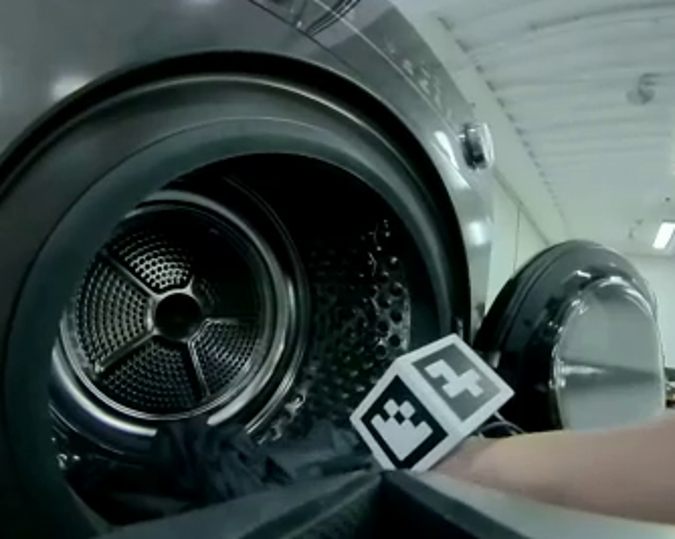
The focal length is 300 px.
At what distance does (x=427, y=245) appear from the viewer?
321mm

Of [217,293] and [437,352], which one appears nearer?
[437,352]

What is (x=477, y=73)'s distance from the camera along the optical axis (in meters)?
2.17

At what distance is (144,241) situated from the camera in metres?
0.54

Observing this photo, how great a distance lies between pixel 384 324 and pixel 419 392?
0.39m

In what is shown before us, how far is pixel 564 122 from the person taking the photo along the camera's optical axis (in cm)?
232.9

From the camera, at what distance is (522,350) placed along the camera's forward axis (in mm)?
326

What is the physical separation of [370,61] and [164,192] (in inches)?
18.47

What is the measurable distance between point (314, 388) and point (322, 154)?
0.56 meters

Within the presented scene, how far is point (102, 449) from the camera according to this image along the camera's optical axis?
1.357ft

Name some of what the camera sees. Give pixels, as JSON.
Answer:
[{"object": "dark garment", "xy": [239, 465]}]

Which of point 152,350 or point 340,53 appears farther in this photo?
point 152,350

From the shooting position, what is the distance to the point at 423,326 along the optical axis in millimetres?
375

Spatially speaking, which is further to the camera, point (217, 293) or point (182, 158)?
point (217, 293)

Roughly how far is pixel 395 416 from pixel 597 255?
0.43 meters

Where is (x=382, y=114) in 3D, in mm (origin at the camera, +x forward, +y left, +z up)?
(245, -35, 130)

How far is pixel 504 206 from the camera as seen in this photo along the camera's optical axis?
3150 millimetres

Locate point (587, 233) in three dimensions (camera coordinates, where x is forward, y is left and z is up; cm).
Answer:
(425.0, -417.5, 78.0)
